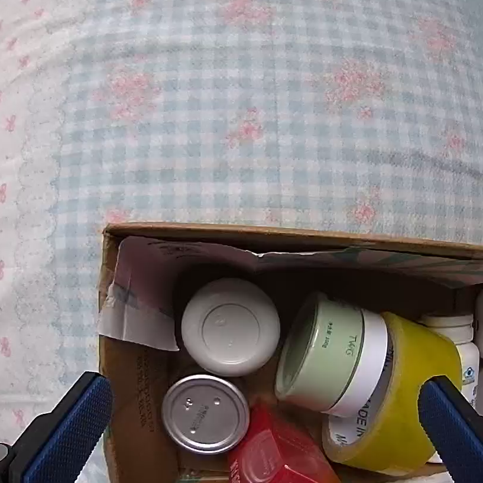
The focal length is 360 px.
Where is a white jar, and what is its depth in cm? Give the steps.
Pixel: (230, 332)
Edges: (195, 292), (266, 363)
Span in pixels = sqrt((266 - 195)**2 + (363 - 292)**2) = 100 px
Actual span ~ 5.4 cm
Distance from the camera = focal length * actual span / span in pixels = 360 * 5.4 / 100 = 19.4 cm
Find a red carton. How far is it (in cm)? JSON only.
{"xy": [284, 480], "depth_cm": 13.7}
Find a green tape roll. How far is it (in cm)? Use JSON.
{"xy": [326, 353], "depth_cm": 17.8}
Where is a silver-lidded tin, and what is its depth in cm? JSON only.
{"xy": [204, 412], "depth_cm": 19.9}
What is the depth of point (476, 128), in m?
0.251
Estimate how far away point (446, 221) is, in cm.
25.1
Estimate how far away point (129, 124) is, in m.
0.234
